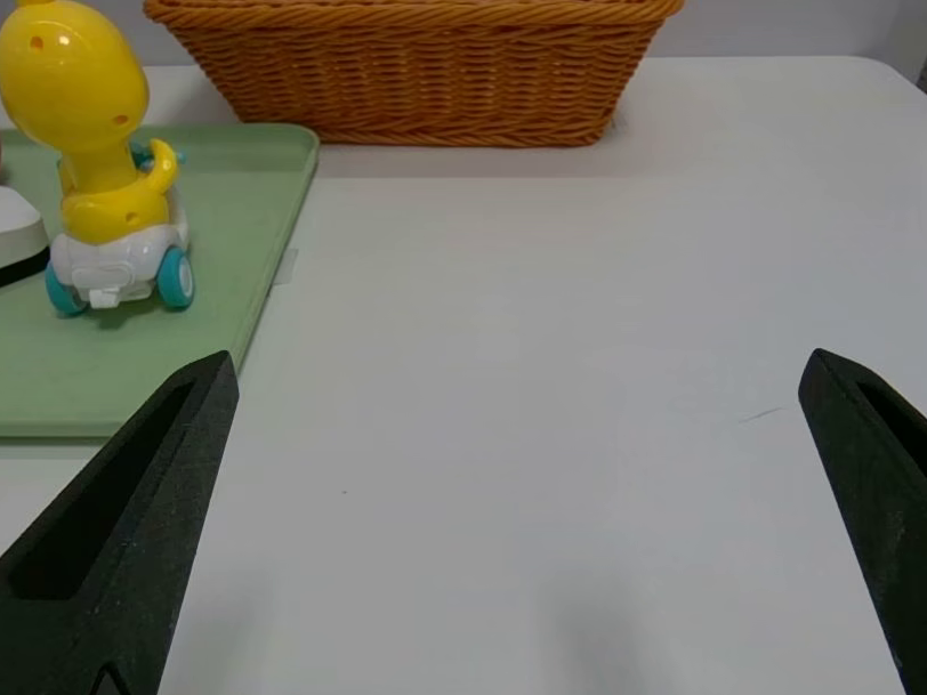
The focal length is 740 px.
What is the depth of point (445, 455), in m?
0.256
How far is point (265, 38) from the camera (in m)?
0.392
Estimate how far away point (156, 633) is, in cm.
8.8
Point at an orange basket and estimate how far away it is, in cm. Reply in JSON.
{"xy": [378, 66], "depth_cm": 40.7}
